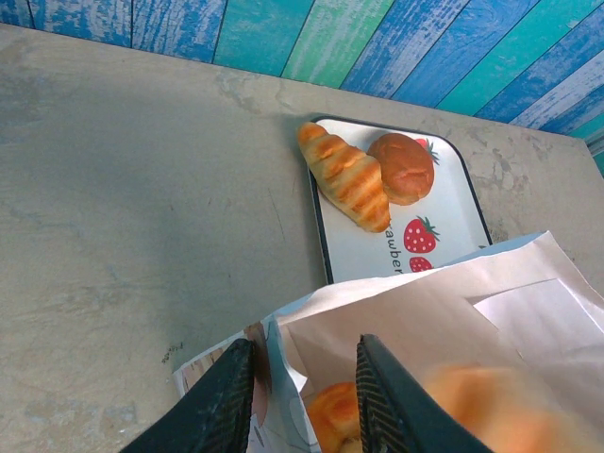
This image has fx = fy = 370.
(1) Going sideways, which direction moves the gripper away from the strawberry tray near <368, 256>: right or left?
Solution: left
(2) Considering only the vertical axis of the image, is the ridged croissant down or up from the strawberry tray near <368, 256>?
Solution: up
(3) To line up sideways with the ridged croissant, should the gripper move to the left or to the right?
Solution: right
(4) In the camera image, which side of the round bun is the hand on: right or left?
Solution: left
